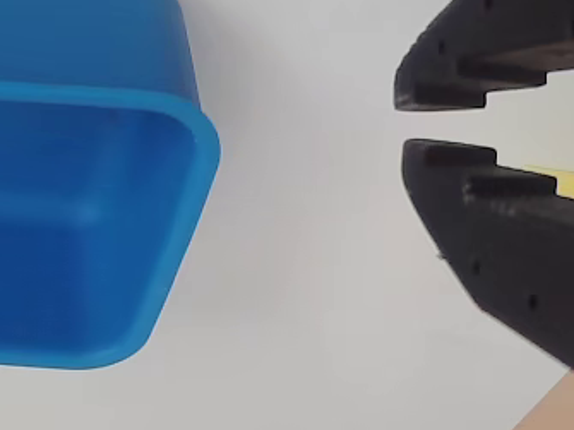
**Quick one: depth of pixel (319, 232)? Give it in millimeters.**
About 313 millimeters.

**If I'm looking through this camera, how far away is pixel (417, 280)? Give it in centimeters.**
Close to 34.2 centimeters.

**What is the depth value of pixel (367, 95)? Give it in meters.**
Looks like 0.276 meters.

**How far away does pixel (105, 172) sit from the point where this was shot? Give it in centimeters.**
The camera is 26.0 centimeters from pixel (105, 172).

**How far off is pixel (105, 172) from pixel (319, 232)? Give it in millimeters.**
Roughly 115 millimeters.

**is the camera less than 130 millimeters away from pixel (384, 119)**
nope

